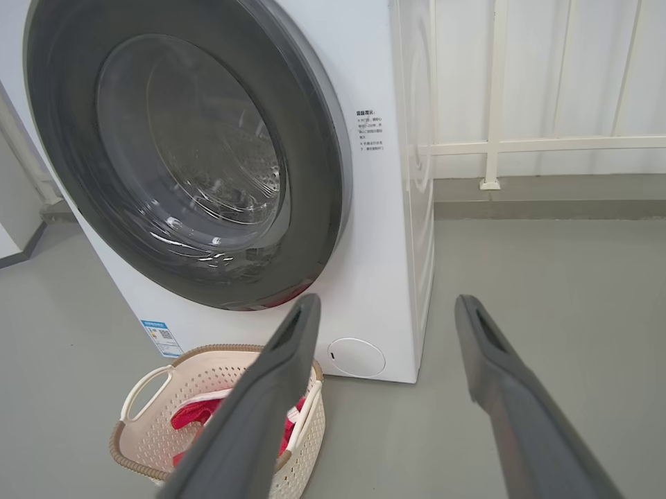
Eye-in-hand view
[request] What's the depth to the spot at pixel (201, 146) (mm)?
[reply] 577 mm
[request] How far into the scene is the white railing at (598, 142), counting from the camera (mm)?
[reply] 1101 mm
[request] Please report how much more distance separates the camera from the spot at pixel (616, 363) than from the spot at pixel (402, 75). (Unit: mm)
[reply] 179 mm
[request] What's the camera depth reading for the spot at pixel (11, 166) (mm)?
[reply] 1735 mm
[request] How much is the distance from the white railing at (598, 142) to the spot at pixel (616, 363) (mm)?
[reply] 876 mm
